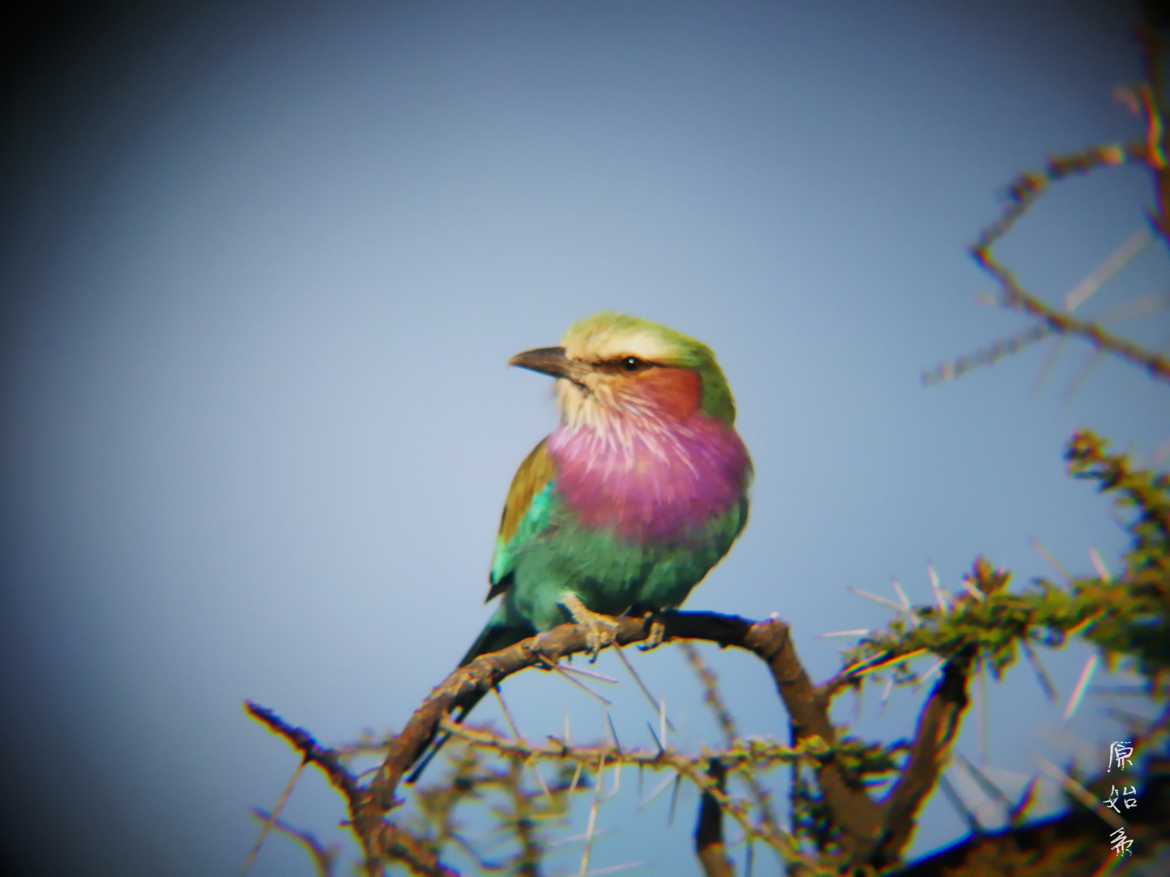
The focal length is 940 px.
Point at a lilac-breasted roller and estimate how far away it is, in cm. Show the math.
Location: (619, 483)
Edges: (412, 777), (686, 336)
Apparent span = sqrt((686 - 412)**2 + (777 - 336)**2) = 519 px
Real span ~ 27.0 cm
Distance = focal length * real span / apparent span = 940 * 27.0 / 519 = 48.9 cm
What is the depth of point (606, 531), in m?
0.46
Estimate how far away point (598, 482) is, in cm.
47.5
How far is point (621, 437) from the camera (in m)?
0.49
